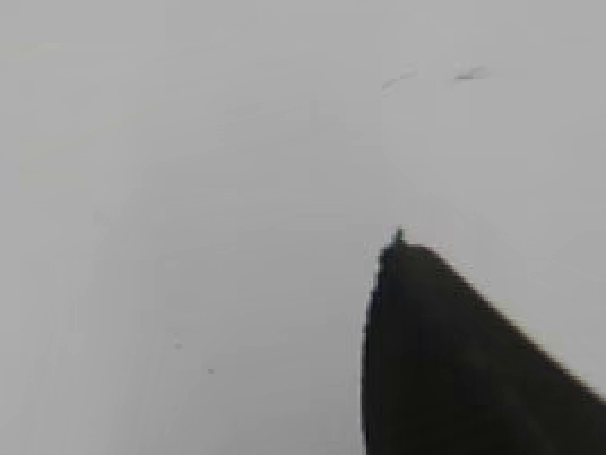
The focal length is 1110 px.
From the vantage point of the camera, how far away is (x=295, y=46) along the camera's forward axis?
0.368 meters

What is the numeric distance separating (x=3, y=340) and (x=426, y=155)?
140 mm

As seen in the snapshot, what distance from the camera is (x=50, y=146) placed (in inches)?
13.93

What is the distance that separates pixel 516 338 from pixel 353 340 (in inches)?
8.73

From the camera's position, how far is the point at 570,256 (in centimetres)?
33.5

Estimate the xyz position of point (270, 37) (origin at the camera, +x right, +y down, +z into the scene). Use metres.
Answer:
(-0.011, -0.064, 0.370)

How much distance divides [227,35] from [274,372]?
11.8 centimetres

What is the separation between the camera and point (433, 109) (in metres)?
0.357

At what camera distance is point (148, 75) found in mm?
364

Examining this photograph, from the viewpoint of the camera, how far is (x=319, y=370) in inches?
12.64

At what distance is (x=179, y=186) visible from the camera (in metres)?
0.346

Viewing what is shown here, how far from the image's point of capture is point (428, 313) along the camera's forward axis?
105 millimetres

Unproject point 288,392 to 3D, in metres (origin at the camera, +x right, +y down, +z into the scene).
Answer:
(-0.005, 0.046, 0.318)

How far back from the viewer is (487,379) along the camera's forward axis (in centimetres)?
9.5

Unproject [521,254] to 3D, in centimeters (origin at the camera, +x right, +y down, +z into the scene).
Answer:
(6.3, 0.7, 33.5)

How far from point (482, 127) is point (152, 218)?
0.350 feet

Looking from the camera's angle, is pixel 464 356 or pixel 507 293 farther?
pixel 507 293

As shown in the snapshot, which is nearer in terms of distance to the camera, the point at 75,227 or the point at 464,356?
the point at 464,356

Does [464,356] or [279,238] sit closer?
[464,356]

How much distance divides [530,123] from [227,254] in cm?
10.3
